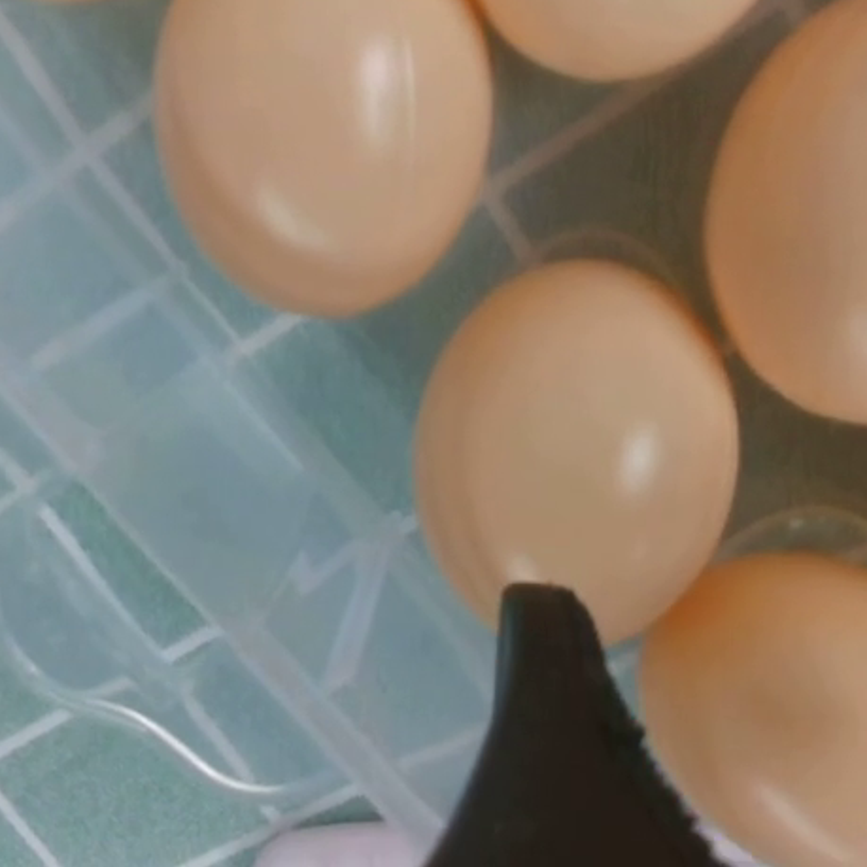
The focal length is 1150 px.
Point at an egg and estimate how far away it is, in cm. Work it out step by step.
Location: (577, 446)
Opposite edges: (421, 418), (734, 476)
Apparent size = sqrt((734 - 421)^2 + (476 - 418)^2) = 318 px
Real size ≈ 4.0 cm
Depth = focal length * real size / apparent size = 1150 * 4.0 / 318 = 14.5 cm
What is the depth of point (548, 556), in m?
0.141
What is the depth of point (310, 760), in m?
0.209
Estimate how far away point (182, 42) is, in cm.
13.5
